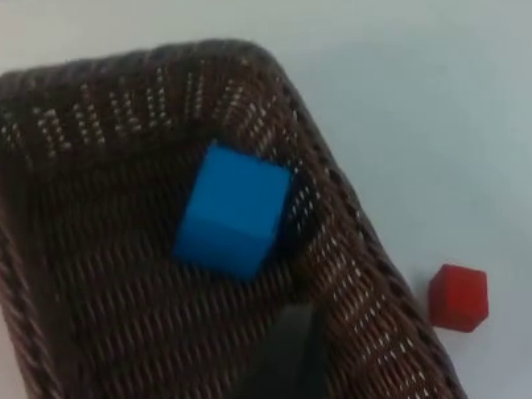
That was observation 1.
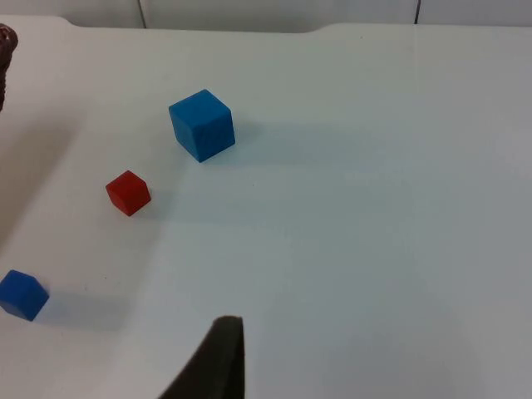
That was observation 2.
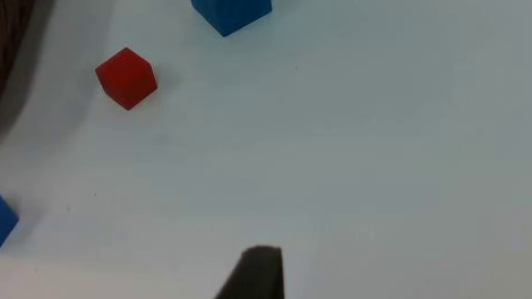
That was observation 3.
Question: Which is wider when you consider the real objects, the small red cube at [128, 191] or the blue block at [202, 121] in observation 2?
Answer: The blue block.

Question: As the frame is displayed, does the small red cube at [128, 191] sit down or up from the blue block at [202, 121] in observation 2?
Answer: Down.

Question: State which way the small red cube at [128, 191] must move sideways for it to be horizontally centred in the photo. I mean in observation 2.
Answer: Right.

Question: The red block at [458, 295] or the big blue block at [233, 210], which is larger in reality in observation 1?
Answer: The big blue block.

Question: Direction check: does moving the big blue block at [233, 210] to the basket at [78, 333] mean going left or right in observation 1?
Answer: Left.

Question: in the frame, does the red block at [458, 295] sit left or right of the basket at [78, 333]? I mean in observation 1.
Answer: Right.

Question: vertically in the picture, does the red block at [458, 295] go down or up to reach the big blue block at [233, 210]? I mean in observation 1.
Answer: Up.

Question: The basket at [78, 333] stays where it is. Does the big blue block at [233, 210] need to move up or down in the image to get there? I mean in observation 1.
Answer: Down.

